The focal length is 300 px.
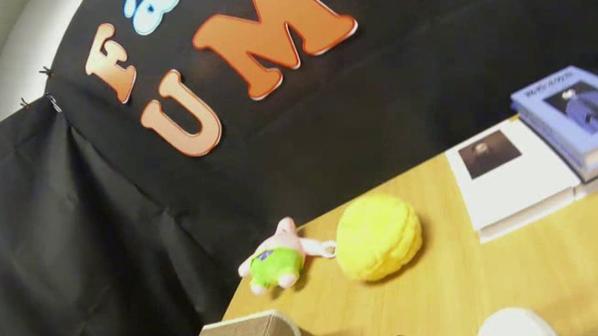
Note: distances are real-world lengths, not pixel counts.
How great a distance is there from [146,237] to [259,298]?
66.3 centimetres

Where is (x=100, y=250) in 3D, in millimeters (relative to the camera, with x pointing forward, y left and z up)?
(863, 708, -295)

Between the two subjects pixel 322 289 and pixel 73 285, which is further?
pixel 73 285

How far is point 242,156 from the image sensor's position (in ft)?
3.019

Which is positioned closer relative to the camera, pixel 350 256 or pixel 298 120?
pixel 350 256

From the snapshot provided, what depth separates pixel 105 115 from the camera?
999mm

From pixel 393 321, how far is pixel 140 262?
3.224 feet

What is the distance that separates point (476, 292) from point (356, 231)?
211 millimetres

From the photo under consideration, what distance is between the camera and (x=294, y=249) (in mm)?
640

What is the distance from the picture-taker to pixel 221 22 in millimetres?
696

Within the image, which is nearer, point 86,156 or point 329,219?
point 329,219

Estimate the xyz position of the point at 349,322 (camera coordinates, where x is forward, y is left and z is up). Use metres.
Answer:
(0.416, -0.079, -0.280)

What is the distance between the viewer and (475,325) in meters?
0.270

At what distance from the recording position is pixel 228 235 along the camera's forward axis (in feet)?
3.729

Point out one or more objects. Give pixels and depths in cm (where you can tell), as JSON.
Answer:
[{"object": "yellow round plush", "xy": [377, 236], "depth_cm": 42.7}, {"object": "blue book", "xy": [586, 114]}, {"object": "white book", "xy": [510, 175], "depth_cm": 39.9}]

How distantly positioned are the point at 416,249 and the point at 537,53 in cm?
59.8

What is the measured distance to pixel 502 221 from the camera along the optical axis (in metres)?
0.353

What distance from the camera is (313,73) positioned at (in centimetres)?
71.5
